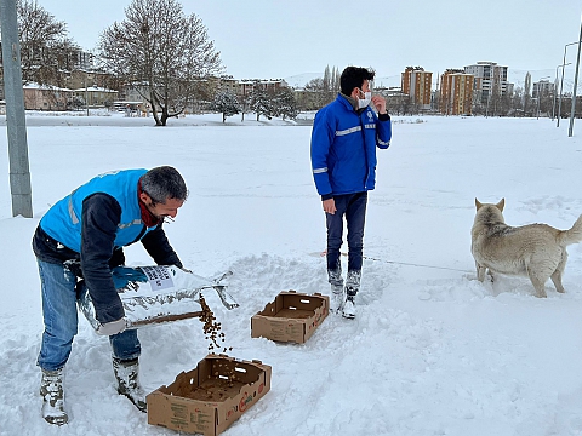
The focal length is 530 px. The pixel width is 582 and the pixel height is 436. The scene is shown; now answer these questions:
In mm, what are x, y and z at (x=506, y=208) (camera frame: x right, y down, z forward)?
(3935, -166, 9524)

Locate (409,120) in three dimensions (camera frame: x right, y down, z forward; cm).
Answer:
(1288, -1062, 5719)

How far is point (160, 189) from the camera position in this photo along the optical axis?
9.16ft

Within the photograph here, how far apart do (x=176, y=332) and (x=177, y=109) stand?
38.9m

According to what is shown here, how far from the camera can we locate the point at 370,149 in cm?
468

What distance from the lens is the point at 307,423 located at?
317 cm

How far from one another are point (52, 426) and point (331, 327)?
2270 millimetres

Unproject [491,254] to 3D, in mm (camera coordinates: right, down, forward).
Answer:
(1991, 367, 5175)

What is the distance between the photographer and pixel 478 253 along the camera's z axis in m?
5.34

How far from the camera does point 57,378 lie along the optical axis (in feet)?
10.5

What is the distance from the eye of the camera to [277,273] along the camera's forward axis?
224 inches

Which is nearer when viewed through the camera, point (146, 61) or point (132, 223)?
point (132, 223)

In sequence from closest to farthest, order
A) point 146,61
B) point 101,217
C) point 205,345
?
point 101,217, point 205,345, point 146,61

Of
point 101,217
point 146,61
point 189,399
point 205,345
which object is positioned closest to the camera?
point 101,217

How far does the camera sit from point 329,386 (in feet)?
11.7

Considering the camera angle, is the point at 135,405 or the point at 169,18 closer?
the point at 135,405

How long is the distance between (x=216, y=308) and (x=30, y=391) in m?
1.80

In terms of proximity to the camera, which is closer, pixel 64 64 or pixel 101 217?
pixel 101 217

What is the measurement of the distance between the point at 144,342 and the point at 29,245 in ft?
9.84

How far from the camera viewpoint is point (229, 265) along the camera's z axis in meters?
5.74

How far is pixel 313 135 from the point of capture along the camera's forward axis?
4593 millimetres

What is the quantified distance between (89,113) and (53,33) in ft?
41.2

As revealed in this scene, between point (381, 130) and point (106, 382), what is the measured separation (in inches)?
120
